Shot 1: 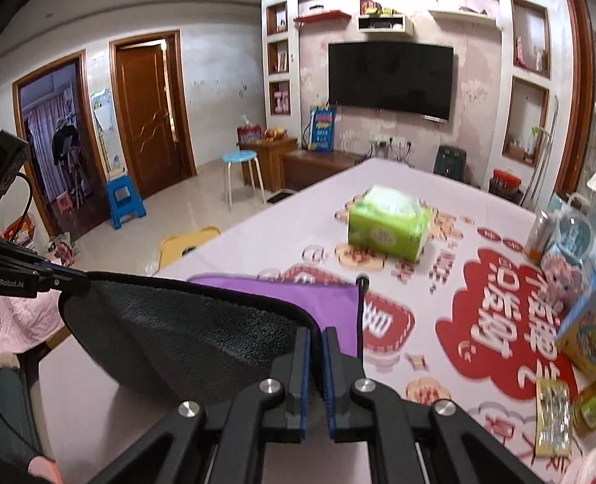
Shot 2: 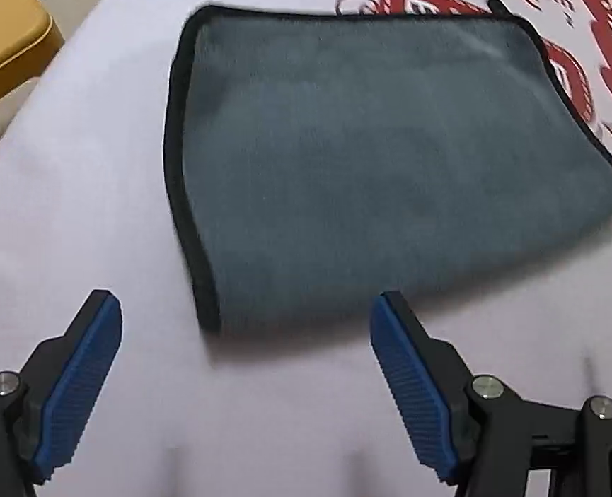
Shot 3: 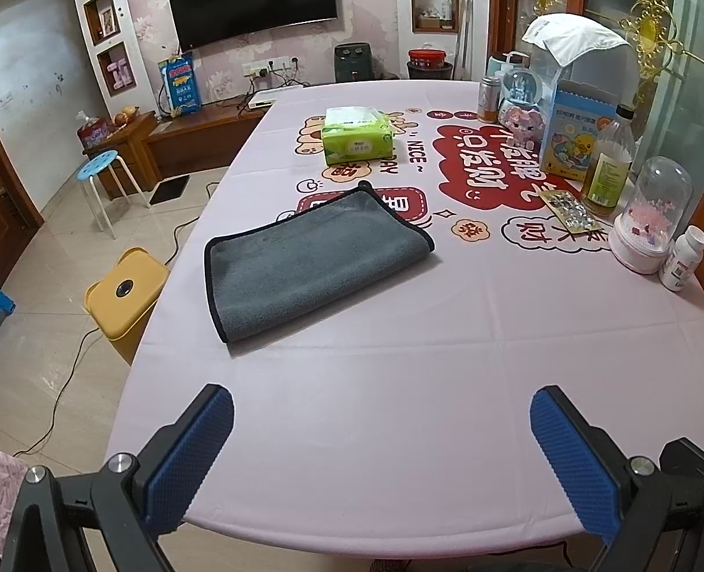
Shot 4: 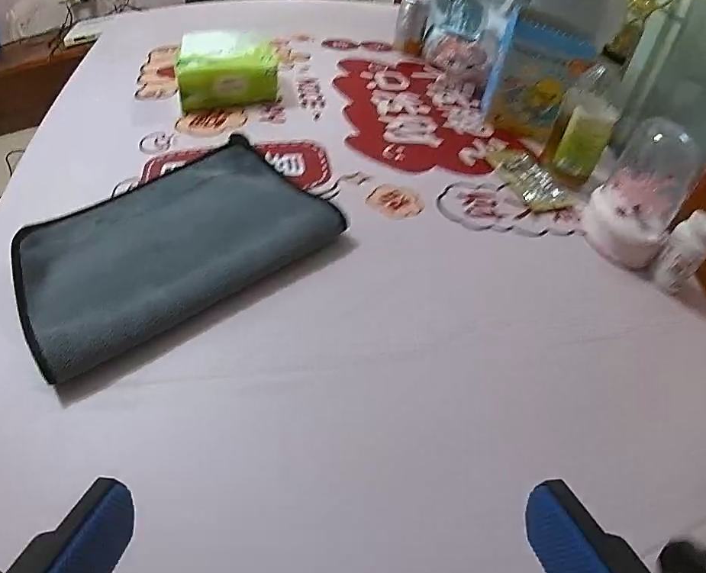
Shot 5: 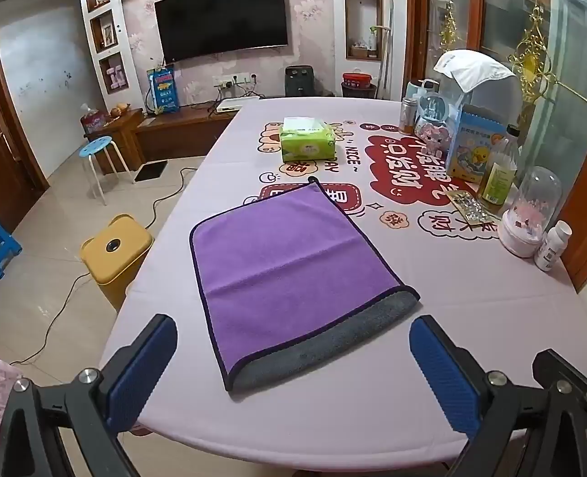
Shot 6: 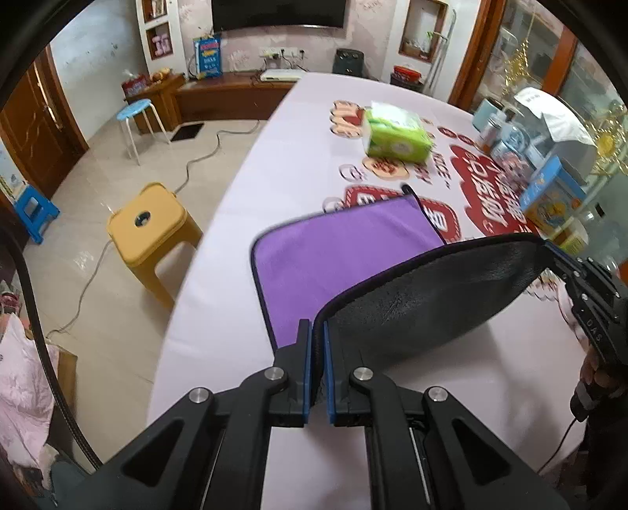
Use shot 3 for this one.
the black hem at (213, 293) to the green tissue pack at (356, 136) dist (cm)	38.5
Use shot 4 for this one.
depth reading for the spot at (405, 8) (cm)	70.6
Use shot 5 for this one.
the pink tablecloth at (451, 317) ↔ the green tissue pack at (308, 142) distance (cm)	49.3
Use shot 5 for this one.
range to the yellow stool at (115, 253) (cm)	91.4
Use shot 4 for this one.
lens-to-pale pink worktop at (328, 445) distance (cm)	32.3
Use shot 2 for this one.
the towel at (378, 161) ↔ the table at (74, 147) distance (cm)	16.6
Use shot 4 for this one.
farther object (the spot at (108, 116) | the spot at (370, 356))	spot at (108, 116)
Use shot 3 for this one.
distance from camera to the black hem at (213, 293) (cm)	45.7
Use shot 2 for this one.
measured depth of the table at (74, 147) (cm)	20.9
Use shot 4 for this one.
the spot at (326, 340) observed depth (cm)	38.0
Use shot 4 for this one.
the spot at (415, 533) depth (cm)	28.9
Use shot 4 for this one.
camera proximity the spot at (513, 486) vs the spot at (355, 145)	spot at (513, 486)
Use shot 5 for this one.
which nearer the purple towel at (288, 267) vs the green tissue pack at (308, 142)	purple towel
